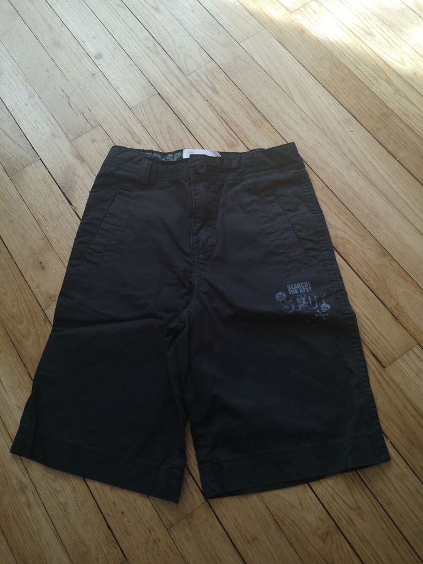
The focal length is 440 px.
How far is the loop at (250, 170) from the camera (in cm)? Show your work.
Endpoints: (250, 151), (248, 188)
Physical size ≈ 5.8 cm
Apparent size = √((250 − 248)² + (188 − 151)²) = 37 px
Depth = focal length × physical size ÷ apparent size = 440 × 5.8 ÷ 37 = 69.0 cm
